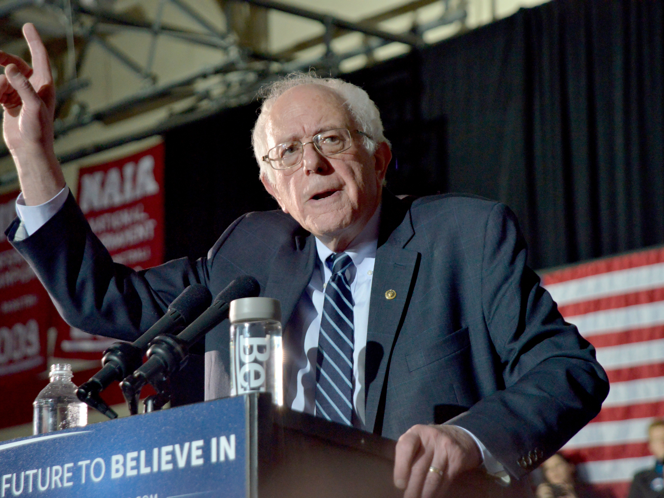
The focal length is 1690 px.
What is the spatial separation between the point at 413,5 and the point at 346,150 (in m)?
8.43

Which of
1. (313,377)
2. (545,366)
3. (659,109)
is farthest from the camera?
(659,109)

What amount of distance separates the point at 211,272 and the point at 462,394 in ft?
3.10

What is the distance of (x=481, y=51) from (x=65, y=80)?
23.8ft

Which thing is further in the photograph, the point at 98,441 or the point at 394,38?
the point at 394,38

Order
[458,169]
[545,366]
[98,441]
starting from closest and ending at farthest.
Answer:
[98,441] < [545,366] < [458,169]

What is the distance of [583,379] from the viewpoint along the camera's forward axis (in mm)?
2570

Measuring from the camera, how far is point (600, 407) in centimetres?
250

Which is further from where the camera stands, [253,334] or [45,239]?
[45,239]

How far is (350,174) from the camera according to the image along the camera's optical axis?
3.54 metres

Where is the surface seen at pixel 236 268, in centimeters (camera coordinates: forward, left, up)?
(365, 21, -4)

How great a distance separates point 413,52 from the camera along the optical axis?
35.0ft

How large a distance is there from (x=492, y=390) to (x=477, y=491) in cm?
74

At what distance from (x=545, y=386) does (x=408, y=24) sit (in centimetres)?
953

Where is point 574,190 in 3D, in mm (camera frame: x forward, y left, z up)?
(8976, -1289, 312)

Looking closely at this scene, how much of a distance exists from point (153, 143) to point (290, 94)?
10.4 m

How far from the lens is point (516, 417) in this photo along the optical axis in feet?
7.77

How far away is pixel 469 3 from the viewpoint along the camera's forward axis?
445 inches

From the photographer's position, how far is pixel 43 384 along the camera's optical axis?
47.7 ft

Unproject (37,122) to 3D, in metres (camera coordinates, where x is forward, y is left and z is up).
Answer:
(2.90, 0.51, 0.22)

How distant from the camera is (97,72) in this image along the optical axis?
15.9m

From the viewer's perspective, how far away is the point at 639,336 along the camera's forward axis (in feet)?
28.0
